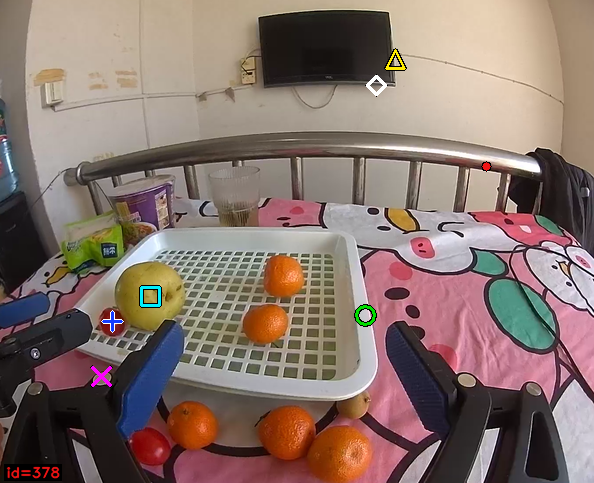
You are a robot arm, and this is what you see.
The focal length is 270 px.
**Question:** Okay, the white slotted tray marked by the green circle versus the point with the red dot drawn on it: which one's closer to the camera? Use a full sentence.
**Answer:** Between the white slotted tray marked by the green circle and the point with the red dot drawn on it, the one closer to the camera is the white slotted tray marked by the green circle.

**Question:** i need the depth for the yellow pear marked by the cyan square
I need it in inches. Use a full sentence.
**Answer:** The picture puts the yellow pear marked by the cyan square at a depth of 8.3 in.

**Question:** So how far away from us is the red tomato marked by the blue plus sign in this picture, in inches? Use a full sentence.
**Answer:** The red tomato marked by the blue plus sign has a depth from the camera of 8.5 in.

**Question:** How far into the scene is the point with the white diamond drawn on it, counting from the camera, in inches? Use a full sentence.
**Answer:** The z-distance from the camera to the point with the white diamond drawn on it is 51.2 in.

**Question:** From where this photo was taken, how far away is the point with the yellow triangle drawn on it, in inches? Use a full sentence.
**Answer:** The camera is separated from the point with the yellow triangle drawn on it by 48.5 in.

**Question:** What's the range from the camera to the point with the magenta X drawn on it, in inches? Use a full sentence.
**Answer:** From the lens, the point with the magenta X drawn on it is about 2.4 in away.

